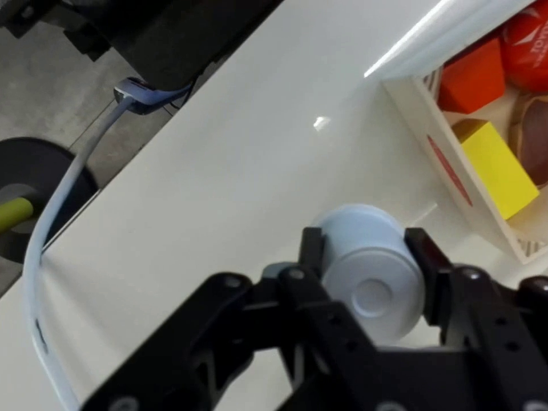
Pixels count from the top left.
Along the camera's depth axis, how much farther is pixel (102, 212) than the creamer cup seen at (372, 291)?
Answer: about 15.5 cm
What's the camera's distance to pixel (123, 274)?
Answer: about 31.1 cm
Need depth of pixel (32, 95) from the camera.
Answer: about 114.8 cm
Straight-line distance, the creamer cup seen at (372, 291) to pixel (48, 366)?
Answer: about 28.2 cm
I'd like the distance from the camera to pixel (43, 359).
Answer: about 31.4 cm
Distance, pixel (102, 212) to pixel (284, 224)?
Answer: about 12.9 cm
